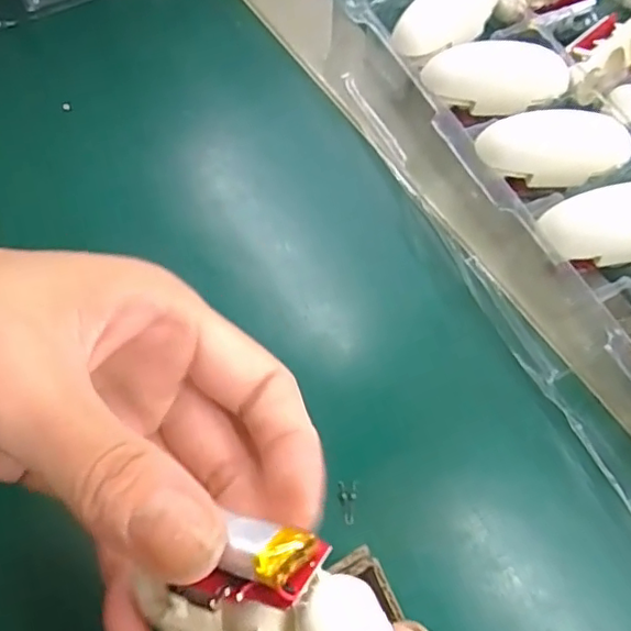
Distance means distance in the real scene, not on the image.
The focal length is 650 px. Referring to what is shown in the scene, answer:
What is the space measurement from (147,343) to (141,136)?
0.966 ft

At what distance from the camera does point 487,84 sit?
27.8cm

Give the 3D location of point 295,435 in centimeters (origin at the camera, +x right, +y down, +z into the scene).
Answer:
(-0.5, 3.1, 16.8)

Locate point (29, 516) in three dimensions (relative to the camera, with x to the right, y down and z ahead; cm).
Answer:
(-13.1, 9.2, 29.6)

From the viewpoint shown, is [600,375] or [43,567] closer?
[600,375]

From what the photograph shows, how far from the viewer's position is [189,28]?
14.00 inches

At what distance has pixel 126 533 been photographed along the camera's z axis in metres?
0.128

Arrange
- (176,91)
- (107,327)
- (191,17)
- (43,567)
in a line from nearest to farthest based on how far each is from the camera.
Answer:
(107,327)
(43,567)
(191,17)
(176,91)

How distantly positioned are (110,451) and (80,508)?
0.013m

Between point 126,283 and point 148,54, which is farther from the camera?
point 148,54

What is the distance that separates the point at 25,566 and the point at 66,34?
10.98 inches

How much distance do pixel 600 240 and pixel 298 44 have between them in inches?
7.21

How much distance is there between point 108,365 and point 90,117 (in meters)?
0.291

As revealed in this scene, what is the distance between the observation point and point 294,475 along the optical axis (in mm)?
160

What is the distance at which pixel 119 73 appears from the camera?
0.390 metres

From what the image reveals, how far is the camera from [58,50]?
1.208ft

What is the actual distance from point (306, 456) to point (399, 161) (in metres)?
0.170

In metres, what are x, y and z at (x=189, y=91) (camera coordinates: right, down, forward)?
(-0.077, -0.137, 0.395)

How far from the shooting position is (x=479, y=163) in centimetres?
26.5

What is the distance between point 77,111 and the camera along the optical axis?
40.3cm

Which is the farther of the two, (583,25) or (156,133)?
(156,133)

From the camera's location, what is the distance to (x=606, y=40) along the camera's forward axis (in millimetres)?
306

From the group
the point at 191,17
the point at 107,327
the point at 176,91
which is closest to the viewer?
the point at 107,327
